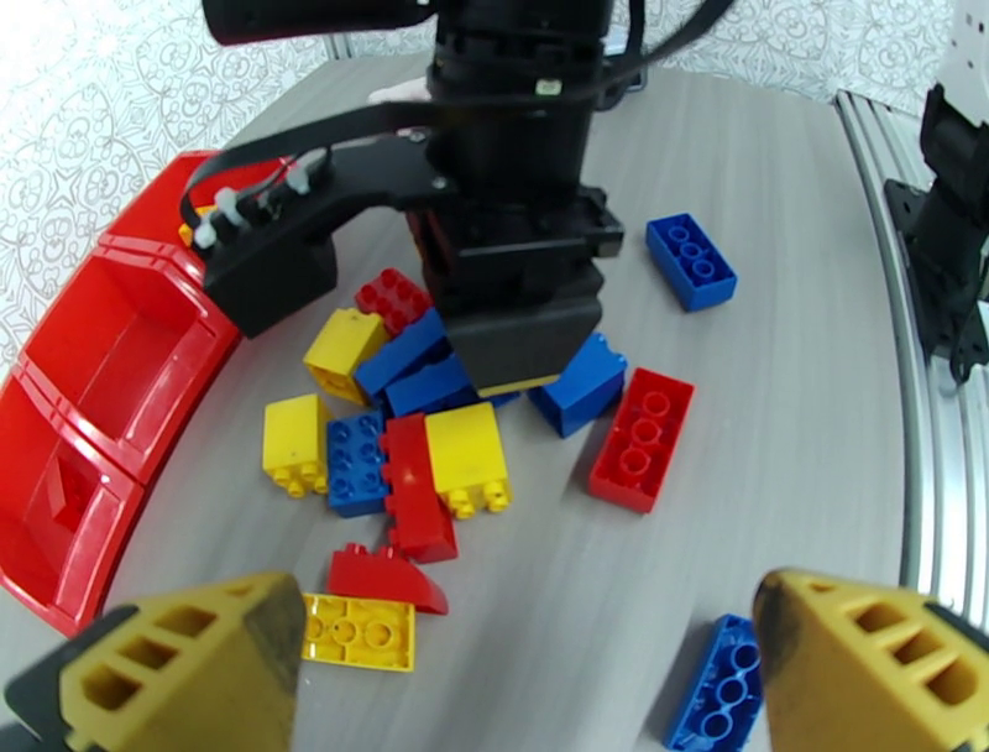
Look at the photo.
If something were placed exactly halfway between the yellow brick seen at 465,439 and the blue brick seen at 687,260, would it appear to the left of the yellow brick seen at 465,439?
no
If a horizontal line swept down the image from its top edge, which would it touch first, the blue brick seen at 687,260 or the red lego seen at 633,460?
the blue brick
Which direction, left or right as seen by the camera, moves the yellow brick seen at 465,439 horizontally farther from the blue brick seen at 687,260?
left
